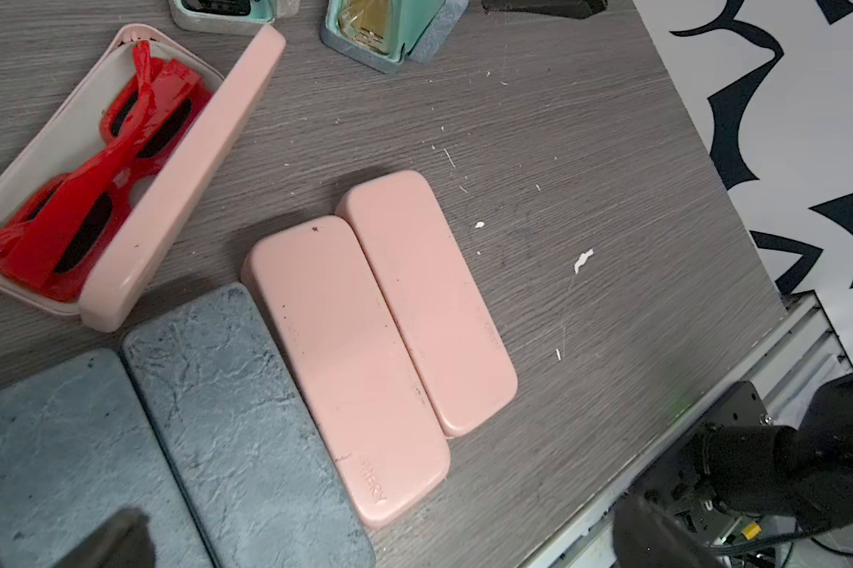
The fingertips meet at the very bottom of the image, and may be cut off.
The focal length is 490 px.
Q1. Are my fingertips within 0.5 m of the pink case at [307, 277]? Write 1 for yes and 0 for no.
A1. 1

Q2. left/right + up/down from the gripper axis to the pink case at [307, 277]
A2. left 0.039 m and down 0.048 m

